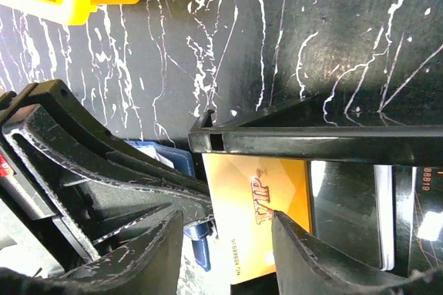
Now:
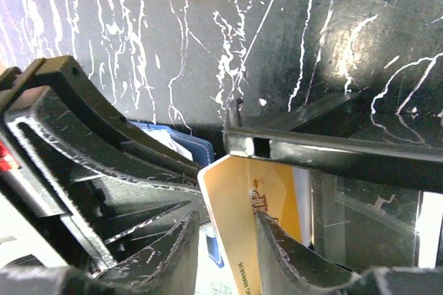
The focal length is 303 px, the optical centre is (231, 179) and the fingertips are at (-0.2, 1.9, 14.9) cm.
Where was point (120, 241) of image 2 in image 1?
[108, 242]
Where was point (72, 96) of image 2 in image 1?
[61, 113]
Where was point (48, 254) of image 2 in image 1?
[42, 255]
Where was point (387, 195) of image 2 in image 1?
[350, 193]
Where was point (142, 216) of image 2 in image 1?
[127, 219]
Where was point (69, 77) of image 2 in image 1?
[58, 97]
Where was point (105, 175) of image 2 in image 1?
[90, 179]
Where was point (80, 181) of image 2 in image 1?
[69, 186]
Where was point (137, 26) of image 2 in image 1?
[122, 53]
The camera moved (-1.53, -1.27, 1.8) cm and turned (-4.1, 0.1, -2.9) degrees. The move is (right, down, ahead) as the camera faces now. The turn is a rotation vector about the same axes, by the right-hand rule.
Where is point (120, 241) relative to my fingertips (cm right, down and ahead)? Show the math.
Same point in image 1: (108, 242)
Lens distortion: small
Without the rotation = (108, 242) rotated by (4.1, -0.1, 2.9) degrees = (106, 214)
Parallax in y = 214 − 241 = -27 px
Pixels from centre = 214 − 179 = 35 px
Depth = (focal length × move down − pixels from centre × move ahead) ÷ parallax = (303 × (-1.27) − 35 × 1.8) ÷ (-27) = (-384.81 − 63) ÷ (-27) = -447.81 ÷ (-27) = 16.6 cm
Right of the camera = (x − centre x) × depth ÷ focal length = (120 − 231) × 16.6 ÷ 303 = -6.1 cm
Down from the camera = (y − centre y) × depth ÷ focal length = (241 − 179) × 16.6 ÷ 303 = 3.4 cm
From the fingertips = (right, down, depth) − fingertips = (-6.1, 3.4, 16.6) − (-0.2, 1.9, 14.9) = (-5.9, 1.5, 1.7) cm
Would the fingertips close on that exact spot? no
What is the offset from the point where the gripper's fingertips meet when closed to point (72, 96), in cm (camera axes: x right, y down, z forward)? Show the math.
Same point in image 1: (61, 113)
Lens distortion: small
Without the rotation = (61, 113) rotated by (4.1, -0.1, 2.9) degrees = (61, 81)
Parallax in y = 81 − 96 = -15 px
Pixels from centre = 81 − 179 = -98 px
Depth = (focal length × move down − pixels from centre × move ahead) ÷ parallax = (303 × (-1.27) − (-98) × 1.8) ÷ (-15) = (-384.81 − (-176.4)) ÷ (-15) = -208.41 ÷ (-15) = 13.9 cm
Right of the camera = (x − centre x) × depth ÷ focal length = (72 − 231) × 13.9 ÷ 303 = -7.3 cm
Down from the camera = (y − centre y) × depth ÷ focal length = (96 − 179) × 13.9 ÷ 303 = -3.8 cm
From the fingertips = (right, down, depth) − fingertips = (-7.3, -3.8, 13.9) − (-0.2, 1.9, 14.9) = (-7.1, -5.7, -1.0) cm
Would the fingertips close on that exact spot? no
